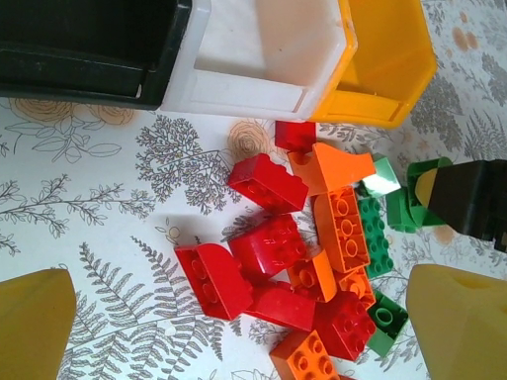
Question: Told to pick the object farther left in the photo, which should the robot choose: the orange brick at pixel (x=299, y=359) or the green brick at pixel (x=380, y=265)?
Answer: The orange brick.

Question: Pulling the black bin at pixel (x=44, y=1) to centre it in the picture: is the leading edge its right or left side?
Answer: Right.

Question: For a grab at the centre of this view, which way would the grab be too far relative to the green brick at pixel (x=380, y=265), right or left?
Answer: Left.

